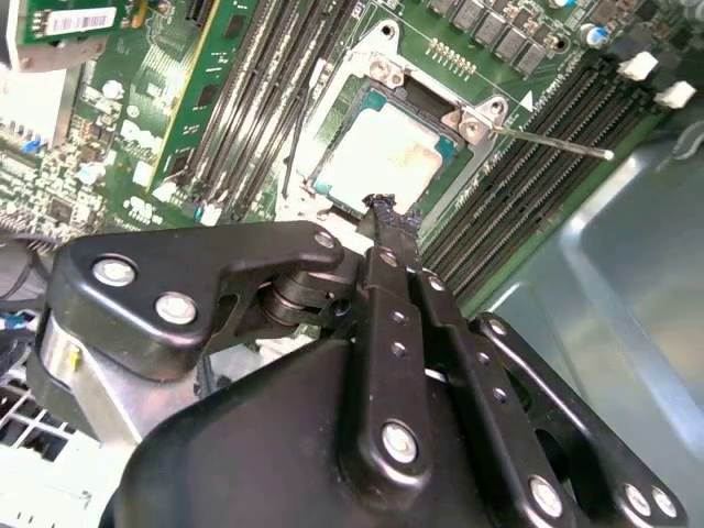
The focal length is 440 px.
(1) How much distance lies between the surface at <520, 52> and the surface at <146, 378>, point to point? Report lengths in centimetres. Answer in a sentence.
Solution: It's about 17.7cm.
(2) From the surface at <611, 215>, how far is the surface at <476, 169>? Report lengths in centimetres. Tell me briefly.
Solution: About 6.2cm apart.
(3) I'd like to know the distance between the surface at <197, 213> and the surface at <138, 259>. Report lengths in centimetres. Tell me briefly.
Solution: About 14.4cm apart.
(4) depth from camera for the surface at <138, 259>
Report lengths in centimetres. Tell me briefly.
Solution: Estimated at 7.4cm.
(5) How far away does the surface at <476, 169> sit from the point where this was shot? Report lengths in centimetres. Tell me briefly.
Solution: 20.1cm, roughly.
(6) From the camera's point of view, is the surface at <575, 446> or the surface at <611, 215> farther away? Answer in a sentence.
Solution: The surface at <611, 215> is deeper.
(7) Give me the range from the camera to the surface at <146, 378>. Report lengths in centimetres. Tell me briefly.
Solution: 6.7cm.
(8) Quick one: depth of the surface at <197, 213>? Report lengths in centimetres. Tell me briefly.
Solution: Somewhere near 21.1cm.
